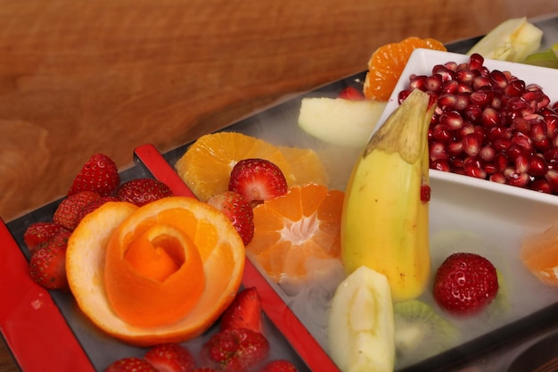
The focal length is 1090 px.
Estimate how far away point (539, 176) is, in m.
0.570
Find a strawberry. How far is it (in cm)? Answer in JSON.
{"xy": [465, 284], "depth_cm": 51.9}
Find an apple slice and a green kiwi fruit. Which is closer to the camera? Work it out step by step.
Apple slice: at (340, 119), depth ≈ 62.8 cm
Green kiwi fruit: at (421, 332), depth ≈ 51.5 cm
Comparison: 51.5 < 62.8
Answer: green kiwi fruit
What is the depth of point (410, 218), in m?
0.502
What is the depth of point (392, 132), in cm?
50.1
